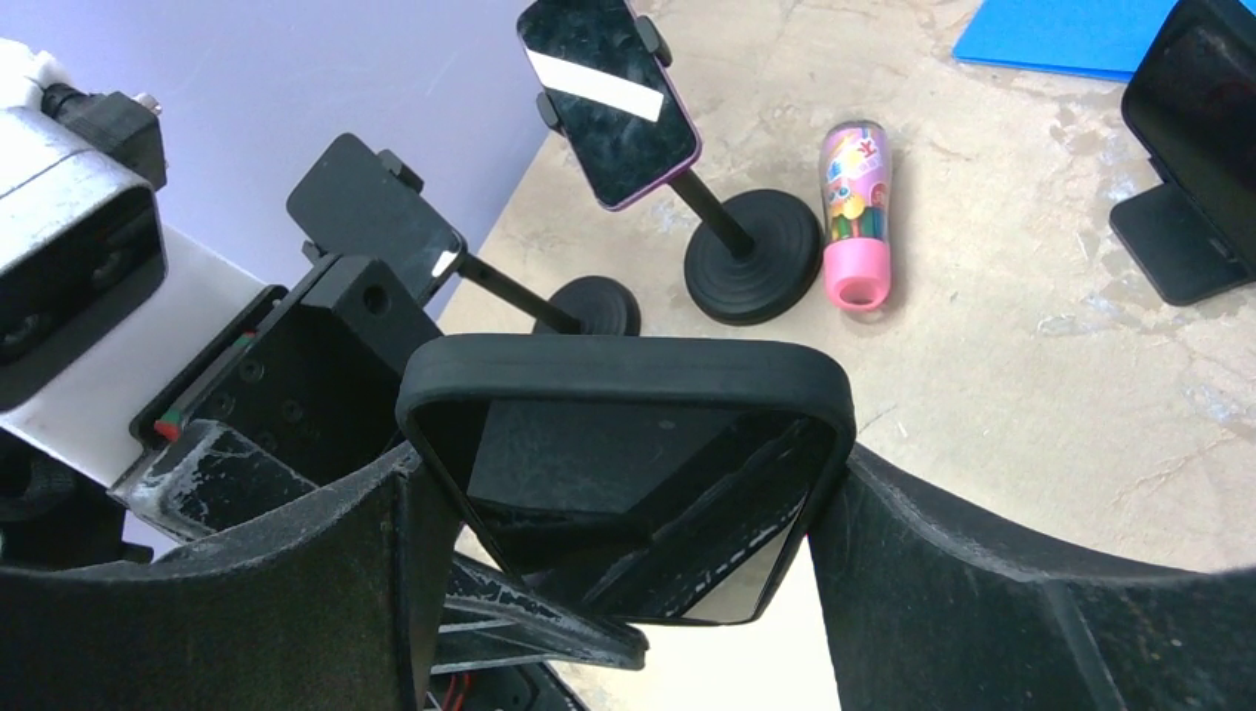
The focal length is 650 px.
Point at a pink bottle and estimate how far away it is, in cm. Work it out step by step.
Pixel: (856, 162)
Opposite edges: (856, 120), (856, 310)
Size in the image = 310 - 120 = 190 px
True size: about 13.3 cm
Depth = focal length * true size / size in the image = 650 * 13.3 / 190 = 45.5 cm
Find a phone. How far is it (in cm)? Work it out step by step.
Pixel: (630, 132)
Opposite edges: (558, 116), (659, 63)
Size in the image = sqrt((659 - 558)^2 + (116 - 63)^2) = 114 px
True size: about 6.8 cm
Depth = focal length * true size / size in the image = 650 * 6.8 / 114 = 38.8 cm
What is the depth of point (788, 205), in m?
0.485
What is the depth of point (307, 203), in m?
0.429
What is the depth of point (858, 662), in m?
0.107
